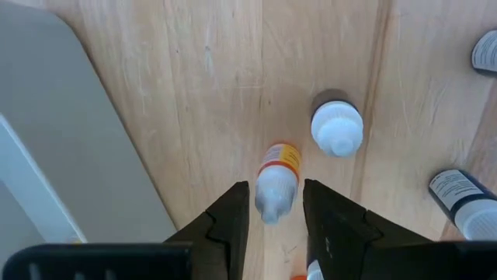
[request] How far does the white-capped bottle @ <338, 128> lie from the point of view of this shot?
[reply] 0.08 metres
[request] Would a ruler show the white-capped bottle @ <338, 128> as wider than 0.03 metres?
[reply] no
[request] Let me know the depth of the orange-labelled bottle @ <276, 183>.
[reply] 0.10 metres
